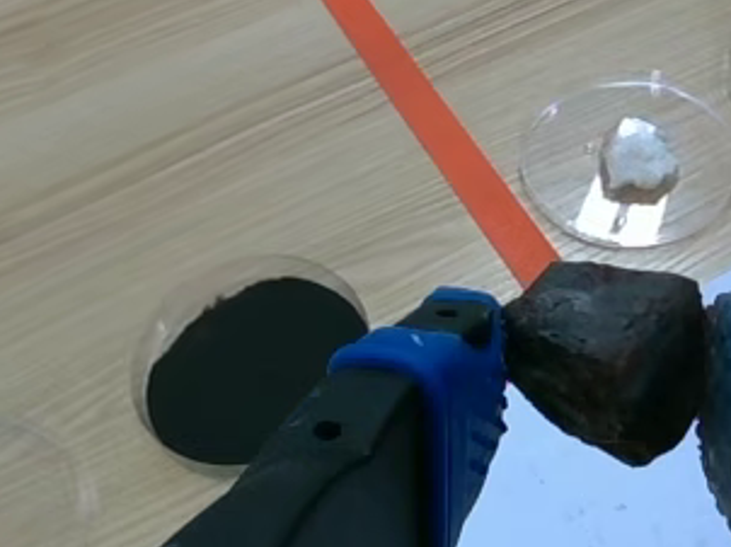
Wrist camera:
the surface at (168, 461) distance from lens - 34.9cm.
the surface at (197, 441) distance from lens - 34.8cm.
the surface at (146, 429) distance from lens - 35.8cm.
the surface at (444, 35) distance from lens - 45.1cm.
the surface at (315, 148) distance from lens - 42.4cm.
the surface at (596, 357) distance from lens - 12.5cm.
